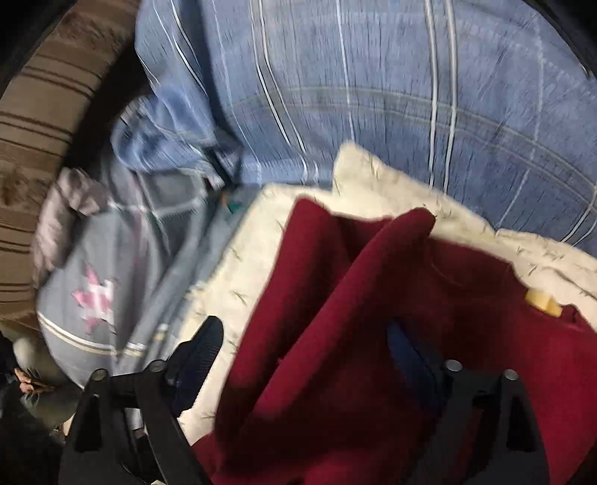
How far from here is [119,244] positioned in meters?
0.233

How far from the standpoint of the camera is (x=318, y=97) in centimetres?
15.7

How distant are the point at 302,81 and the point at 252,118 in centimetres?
8.2

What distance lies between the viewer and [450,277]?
5.18 inches

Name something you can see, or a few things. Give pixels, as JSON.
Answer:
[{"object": "small yellow tag", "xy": [543, 300]}, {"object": "dark red garment", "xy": [336, 335]}]

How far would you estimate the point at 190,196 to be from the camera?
10.93 inches

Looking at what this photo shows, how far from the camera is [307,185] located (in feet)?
0.778

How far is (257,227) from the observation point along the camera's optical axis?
235 mm

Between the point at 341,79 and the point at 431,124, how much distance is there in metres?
0.076

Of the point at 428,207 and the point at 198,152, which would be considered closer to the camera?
the point at 428,207

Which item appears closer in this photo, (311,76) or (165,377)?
(165,377)

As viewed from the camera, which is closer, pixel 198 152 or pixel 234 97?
pixel 234 97

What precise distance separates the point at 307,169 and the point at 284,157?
0.105 feet

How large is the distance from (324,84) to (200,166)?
0.636 feet

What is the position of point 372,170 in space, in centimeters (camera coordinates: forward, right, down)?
(16.4, 5.4, -6.6)

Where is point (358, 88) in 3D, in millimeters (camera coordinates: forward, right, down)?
(136, 42, -126)

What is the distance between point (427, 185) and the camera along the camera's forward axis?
6.32 inches

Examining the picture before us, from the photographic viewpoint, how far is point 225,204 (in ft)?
0.936
